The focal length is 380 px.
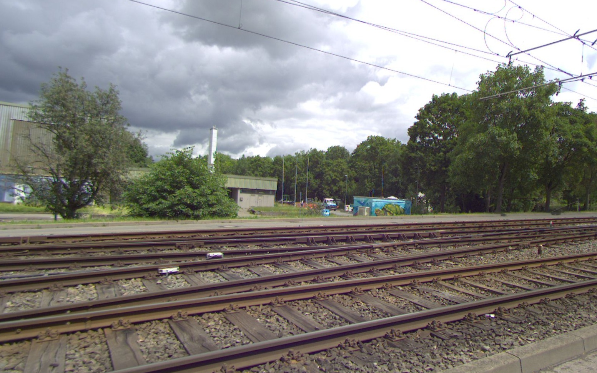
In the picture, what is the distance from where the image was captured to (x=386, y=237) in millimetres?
10710

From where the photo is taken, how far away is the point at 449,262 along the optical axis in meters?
7.47

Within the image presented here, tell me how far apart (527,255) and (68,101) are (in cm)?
2073

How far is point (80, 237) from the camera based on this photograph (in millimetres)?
9571

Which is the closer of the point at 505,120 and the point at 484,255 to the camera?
the point at 484,255

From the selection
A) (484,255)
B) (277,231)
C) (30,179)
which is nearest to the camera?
(484,255)

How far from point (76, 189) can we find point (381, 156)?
6520 centimetres

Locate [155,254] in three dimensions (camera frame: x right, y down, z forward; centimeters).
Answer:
(-263, 122, 720)

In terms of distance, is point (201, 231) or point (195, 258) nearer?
point (195, 258)

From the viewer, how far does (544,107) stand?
2438 centimetres

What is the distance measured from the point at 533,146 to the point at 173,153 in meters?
22.6

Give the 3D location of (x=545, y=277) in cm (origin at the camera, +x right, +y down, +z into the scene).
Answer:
(449, 159, 655)

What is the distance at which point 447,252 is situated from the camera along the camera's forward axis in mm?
8109

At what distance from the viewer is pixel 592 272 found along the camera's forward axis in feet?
22.7

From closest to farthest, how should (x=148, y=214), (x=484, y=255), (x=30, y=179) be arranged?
(x=484, y=255) → (x=148, y=214) → (x=30, y=179)

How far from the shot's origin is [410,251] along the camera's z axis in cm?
875

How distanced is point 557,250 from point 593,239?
3516 millimetres

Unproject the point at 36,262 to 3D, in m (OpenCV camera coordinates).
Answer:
(-4.29, 1.21, 6.54)

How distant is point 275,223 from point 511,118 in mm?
18917

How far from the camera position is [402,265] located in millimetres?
7203

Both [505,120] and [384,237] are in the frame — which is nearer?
[384,237]

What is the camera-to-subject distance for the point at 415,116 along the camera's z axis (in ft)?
137

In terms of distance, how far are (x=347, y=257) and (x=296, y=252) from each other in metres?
1.12
